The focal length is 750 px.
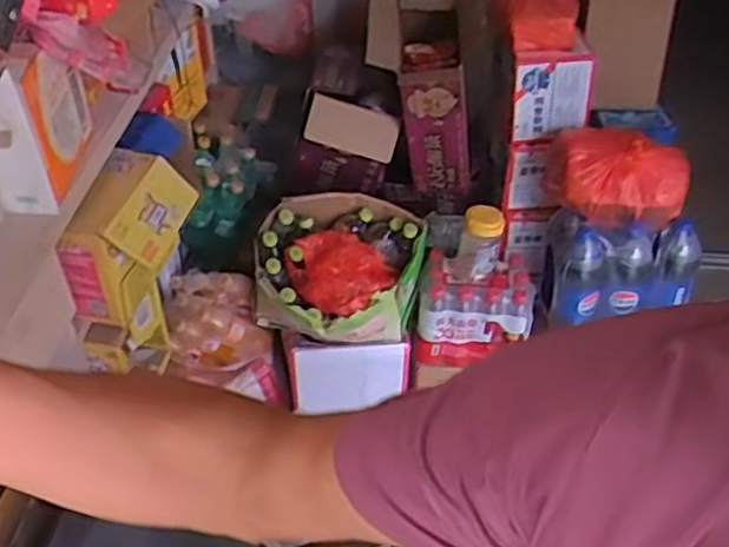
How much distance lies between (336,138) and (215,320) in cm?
51.7

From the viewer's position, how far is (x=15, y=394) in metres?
0.43

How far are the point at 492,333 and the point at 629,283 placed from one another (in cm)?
32.6

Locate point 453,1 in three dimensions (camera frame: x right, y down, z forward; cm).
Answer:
(22.6, -68.9, 190.4)

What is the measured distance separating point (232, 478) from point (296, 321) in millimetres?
1168

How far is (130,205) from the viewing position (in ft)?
4.20

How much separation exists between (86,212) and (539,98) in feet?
3.47

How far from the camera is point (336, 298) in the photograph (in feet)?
5.11

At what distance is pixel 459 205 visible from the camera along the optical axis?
206.3 centimetres

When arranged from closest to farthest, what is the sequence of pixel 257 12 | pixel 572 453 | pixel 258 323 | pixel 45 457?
pixel 572 453 < pixel 45 457 < pixel 258 323 < pixel 257 12

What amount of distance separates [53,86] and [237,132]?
83.7cm

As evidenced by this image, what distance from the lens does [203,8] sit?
1735 mm

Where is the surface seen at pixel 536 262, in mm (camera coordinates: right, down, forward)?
(434, -28, 1900)

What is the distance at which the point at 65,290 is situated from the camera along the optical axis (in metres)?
1.26

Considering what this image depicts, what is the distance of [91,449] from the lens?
1.455 ft

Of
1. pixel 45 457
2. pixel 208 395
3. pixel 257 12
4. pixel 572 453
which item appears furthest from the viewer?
pixel 257 12

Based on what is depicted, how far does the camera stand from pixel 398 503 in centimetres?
38.0

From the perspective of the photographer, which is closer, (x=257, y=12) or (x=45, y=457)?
(x=45, y=457)

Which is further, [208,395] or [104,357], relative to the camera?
[104,357]

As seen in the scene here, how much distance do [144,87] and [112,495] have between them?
1113 mm

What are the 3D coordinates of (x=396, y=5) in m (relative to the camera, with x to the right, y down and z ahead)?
(0.078, -0.649, 1.817)

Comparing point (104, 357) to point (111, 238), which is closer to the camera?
point (111, 238)

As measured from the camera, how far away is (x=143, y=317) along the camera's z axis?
1522 millimetres
